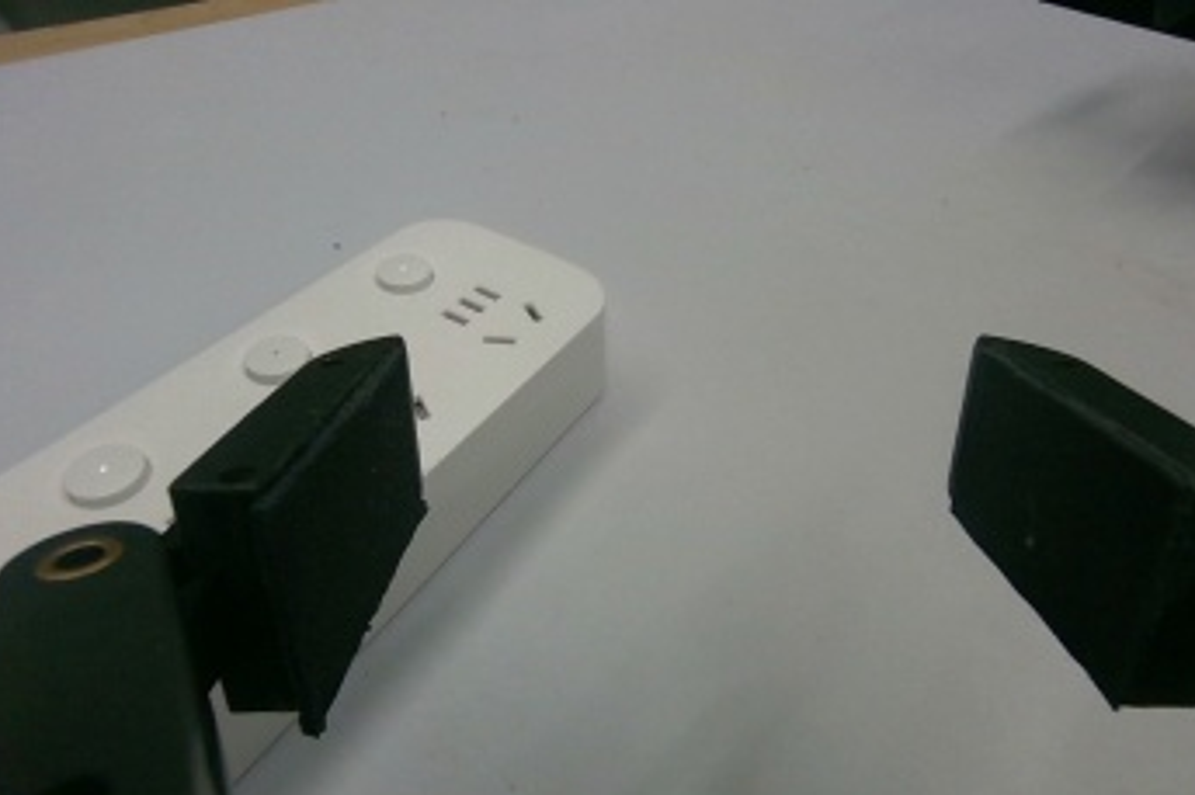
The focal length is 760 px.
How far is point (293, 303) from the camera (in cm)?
18.9
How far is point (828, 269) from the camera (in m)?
0.28
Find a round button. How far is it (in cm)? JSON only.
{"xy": [105, 477], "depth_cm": 14.5}
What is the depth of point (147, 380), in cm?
21.2
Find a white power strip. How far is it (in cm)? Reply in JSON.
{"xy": [495, 310], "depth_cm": 19.2}
